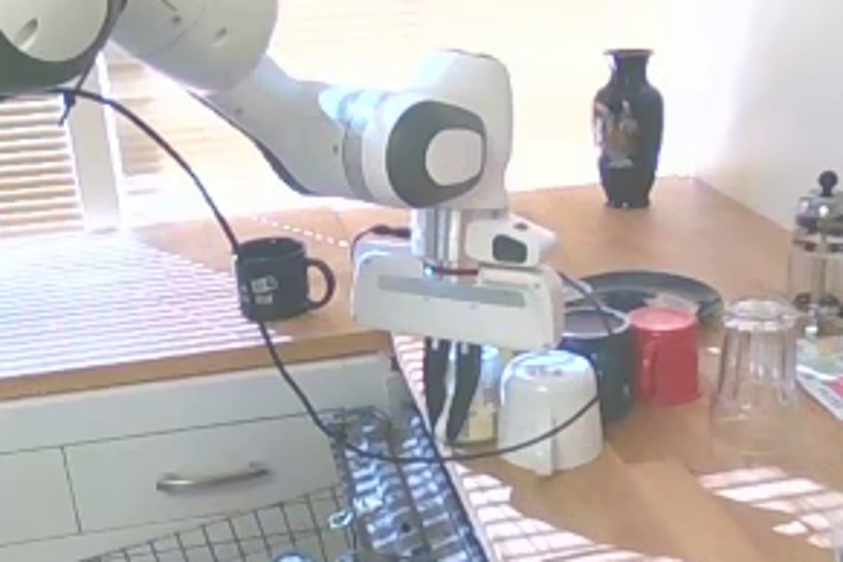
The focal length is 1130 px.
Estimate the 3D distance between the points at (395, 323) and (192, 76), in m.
0.367
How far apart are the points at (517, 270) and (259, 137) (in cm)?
24.6
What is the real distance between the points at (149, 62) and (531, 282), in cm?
38.9
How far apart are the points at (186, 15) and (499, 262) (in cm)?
37.6
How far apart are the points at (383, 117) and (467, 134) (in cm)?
7.3
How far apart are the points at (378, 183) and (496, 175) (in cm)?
13.1
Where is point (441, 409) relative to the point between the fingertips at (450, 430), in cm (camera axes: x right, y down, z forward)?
-0.8, -2.0, -1.5
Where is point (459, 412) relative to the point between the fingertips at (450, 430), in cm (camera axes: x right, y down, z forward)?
0.8, -1.7, -2.1
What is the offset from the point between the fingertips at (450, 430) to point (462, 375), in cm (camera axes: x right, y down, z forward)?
1.0, -5.3, -3.3
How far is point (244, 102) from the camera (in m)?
0.886
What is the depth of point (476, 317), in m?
1.017
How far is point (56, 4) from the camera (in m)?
0.552
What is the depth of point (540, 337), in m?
0.997
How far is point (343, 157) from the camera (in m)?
0.908
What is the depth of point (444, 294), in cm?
102.4
